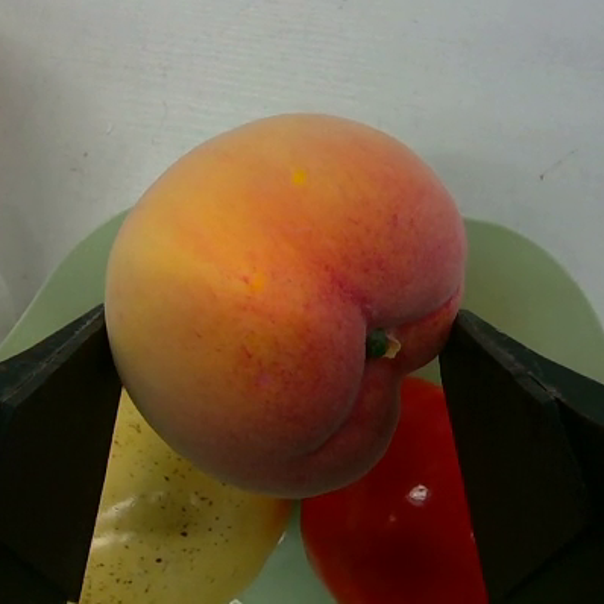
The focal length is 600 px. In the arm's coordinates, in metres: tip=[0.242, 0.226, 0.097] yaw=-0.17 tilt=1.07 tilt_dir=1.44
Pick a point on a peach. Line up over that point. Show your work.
Peach: pixel (286, 301)
Going straight down, the gripper lands at: (283, 321)
Gap right in the picture ≈ 0.005 m
Gap up in the picture ≈ -0.001 m
Picture right, in the arm's axes = (cos(yaw), sin(yaw)) = (cos(-0.17), sin(-0.17)) = (0.986, -0.169)
Picture up, in the arm's axes = (-sin(yaw), cos(yaw)) = (0.169, 0.986)
Move = gap right * picture right + gap up * picture up = 0.005 * (0.986, -0.169) + (-0.001) * (0.169, 0.986) = (0.005, -0.002) m
Target = tip + move = (0.242, 0.226) + (0.005, -0.002) = (0.247, 0.224) m
Distance to move = sqrt(0.005^2 + (-0.002)^2) = 0.005 m
Lined up to begin with (within 0.02 m)? 0.005 < 0.02, so yes
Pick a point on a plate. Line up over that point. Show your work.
Plate: pixel (528, 308)
Going straight down, the gripper lands at: (283, 321)
Gap right in the picture ≈ 0.073 m
Gap up in the picture ≈ 0.005 m
Picture right, in the arm's axes = (cos(yaw), sin(yaw)) = (cos(-0.17), sin(-0.17)) = (0.986, -0.169)
Picture up, in the arm's axes = (-sin(yaw), cos(yaw)) = (0.169, 0.986)
Move = gap right * picture right + gap up * picture up = 0.073 * (0.986, -0.169) + 0.005 * (0.169, 0.986) = (0.073, -0.007) m
Target = tip + move = (0.242, 0.226) + (0.073, -0.007) = (0.315, 0.219) m
Distance to move = sqrt(0.073^2 + (-0.007)^2) = 0.073 m
Lined up to begin with (within 0.02 m)? 0.073 >= 0.02, so no
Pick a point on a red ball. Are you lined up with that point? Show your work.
Red ball: pixel (387, 544)
Going straight down, the gripper lands at: (283, 321)
Gap right in the picture ≈ 0.026 m
Gap up in the picture ≈ -0.058 m
Picture right, in the arm's axes = (cos(yaw), sin(yaw)) = (cos(-0.17), sin(-0.17)) = (0.986, -0.169)
Picture up, in the arm's axes = (-sin(yaw), cos(yaw)) = (0.169, 0.986)
Move = gap right * picture right + gap up * picture up = 0.026 * (0.986, -0.169) + (-0.058) * (0.169, 0.986) = (0.016, -0.062) m
Target = tip + move = (0.242, 0.226) + (0.016, -0.062) = (0.258, 0.164) m
Distance to move = sqrt(0.016^2 + (-0.062)^2) = 0.064 m
Lined up (within 0.02 m)? 0.064 >= 0.02, so no
